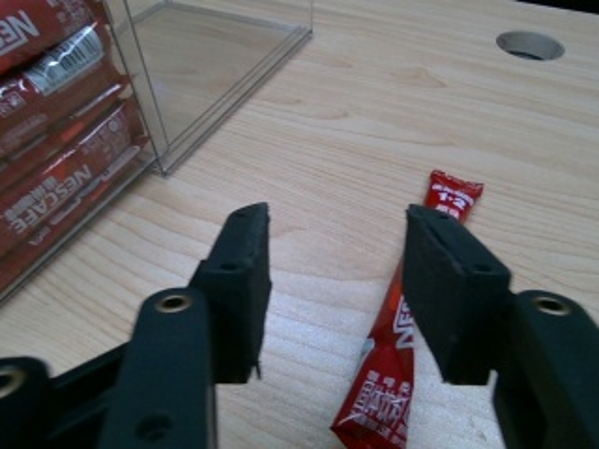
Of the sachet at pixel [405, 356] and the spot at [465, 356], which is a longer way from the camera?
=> the sachet at pixel [405, 356]
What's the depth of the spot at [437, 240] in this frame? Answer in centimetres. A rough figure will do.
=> 9cm
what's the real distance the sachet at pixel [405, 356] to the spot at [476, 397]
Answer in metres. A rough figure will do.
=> 0.03m
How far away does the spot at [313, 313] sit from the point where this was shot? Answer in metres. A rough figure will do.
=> 0.16m
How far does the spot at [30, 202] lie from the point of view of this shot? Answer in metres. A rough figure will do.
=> 0.16m
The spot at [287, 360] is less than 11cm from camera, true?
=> no
